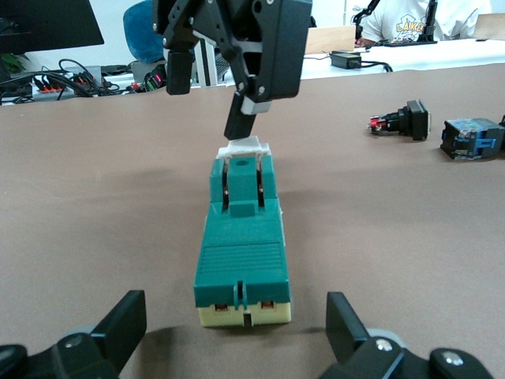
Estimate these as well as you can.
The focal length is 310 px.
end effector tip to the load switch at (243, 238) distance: 1.5 inches
